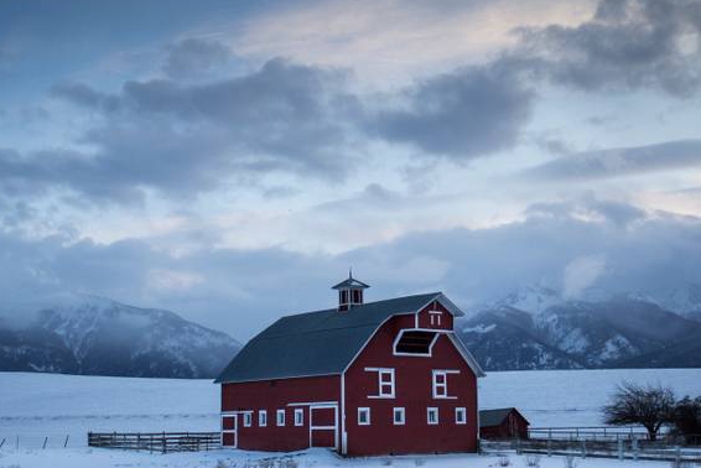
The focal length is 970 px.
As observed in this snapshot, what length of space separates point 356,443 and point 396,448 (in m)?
2.85

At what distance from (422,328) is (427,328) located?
1.29 ft

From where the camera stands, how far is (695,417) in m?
64.0

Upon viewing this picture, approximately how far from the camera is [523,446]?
59.6 m

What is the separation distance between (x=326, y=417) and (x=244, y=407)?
912 centimetres

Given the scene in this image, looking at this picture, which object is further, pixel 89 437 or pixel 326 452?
pixel 89 437

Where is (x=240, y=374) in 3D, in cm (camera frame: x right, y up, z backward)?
(-706, -907, -6224)

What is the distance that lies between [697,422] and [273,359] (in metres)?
28.3

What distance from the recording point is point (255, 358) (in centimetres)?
6322

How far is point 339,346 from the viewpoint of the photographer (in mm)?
55839

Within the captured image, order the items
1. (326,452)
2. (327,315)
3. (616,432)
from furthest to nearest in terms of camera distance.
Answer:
1. (616,432)
2. (327,315)
3. (326,452)

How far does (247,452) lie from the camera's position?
192 ft

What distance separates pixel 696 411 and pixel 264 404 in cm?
2856

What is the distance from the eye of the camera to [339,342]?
5631 centimetres

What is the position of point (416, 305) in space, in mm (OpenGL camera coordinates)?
(3760, -4051, -54916)

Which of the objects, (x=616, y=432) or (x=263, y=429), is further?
(x=616, y=432)

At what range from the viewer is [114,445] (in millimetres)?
63933

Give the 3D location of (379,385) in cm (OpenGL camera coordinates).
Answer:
(165, -861, -5478)

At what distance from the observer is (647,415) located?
66.9 m

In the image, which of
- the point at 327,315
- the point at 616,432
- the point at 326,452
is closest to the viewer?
the point at 326,452

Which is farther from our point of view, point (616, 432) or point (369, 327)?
point (616, 432)

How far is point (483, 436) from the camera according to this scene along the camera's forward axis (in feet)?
240

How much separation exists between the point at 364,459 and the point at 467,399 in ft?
33.0
